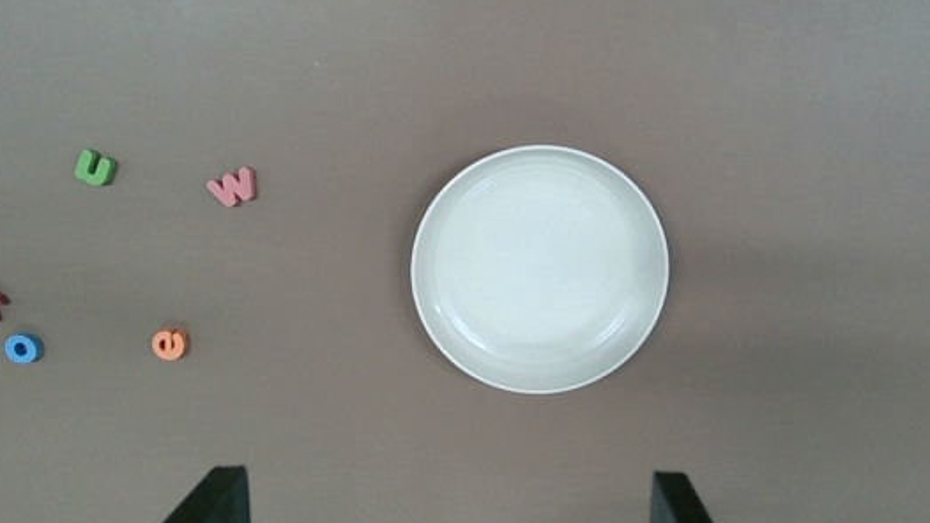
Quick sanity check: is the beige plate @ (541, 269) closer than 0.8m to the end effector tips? Yes.
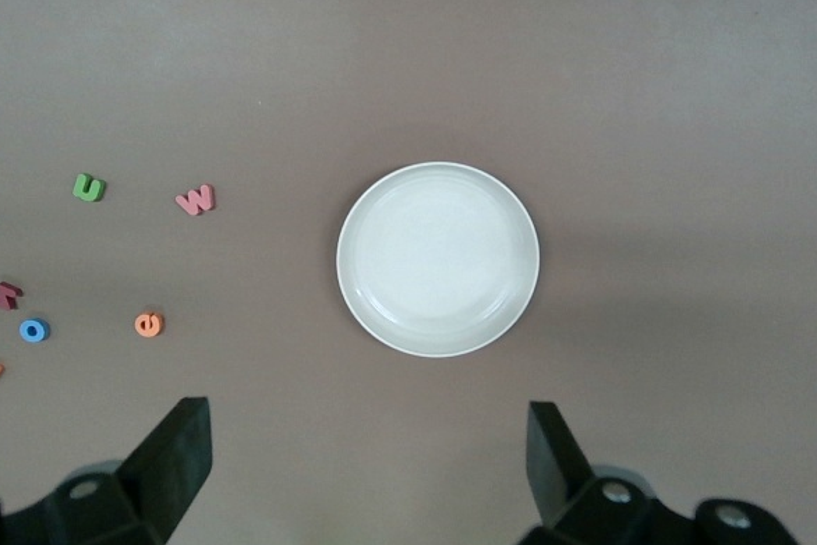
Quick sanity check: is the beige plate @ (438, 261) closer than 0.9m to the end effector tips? Yes.
